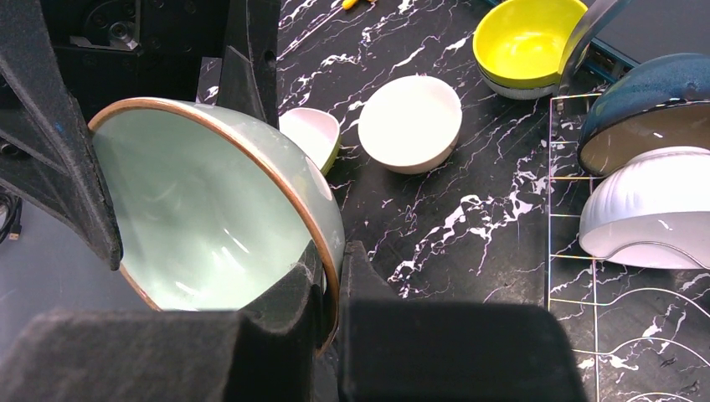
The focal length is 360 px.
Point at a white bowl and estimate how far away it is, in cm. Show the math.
Location: (410, 116)
Opposite edges: (361, 113), (458, 133)
Size in the image = sqrt((458 - 361)**2 + (133 - 113)**2) = 99 px
Real size ~ 11.4 cm
Depth = focal length * real size / size in the image = 360 * 11.4 / 99 = 41.5 cm
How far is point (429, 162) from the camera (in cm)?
38.6
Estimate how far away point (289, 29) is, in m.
0.627
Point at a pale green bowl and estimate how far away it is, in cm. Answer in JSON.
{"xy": [223, 198], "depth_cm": 16.9}
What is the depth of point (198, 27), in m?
0.177
